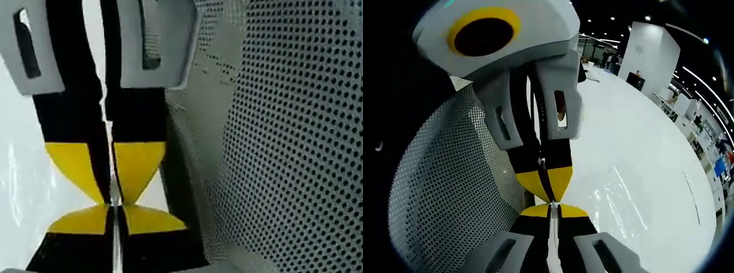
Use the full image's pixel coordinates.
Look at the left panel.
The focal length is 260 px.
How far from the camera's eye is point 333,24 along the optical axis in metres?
0.101

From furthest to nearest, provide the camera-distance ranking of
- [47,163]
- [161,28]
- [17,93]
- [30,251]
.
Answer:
[17,93], [47,163], [30,251], [161,28]

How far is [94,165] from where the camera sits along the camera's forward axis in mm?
112

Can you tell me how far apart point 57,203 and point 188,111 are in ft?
0.446

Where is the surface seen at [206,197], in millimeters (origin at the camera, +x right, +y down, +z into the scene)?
(21, 48, 203)

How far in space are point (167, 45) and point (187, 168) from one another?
144mm

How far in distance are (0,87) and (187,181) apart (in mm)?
240

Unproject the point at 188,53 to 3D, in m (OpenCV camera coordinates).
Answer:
(0.003, -0.028, 0.087)

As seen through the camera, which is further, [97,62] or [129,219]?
[97,62]

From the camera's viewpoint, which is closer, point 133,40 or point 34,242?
point 133,40

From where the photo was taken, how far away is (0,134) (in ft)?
0.757

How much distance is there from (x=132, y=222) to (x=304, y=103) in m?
0.100

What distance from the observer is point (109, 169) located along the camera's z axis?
4.87 inches

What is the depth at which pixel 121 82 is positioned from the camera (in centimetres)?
9.0

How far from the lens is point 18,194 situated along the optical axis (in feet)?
0.678

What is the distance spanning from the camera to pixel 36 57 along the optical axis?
8.2 cm

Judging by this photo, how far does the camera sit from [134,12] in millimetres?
77

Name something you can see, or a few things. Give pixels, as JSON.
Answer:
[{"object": "grey perforated mesh shell", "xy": [327, 132]}]
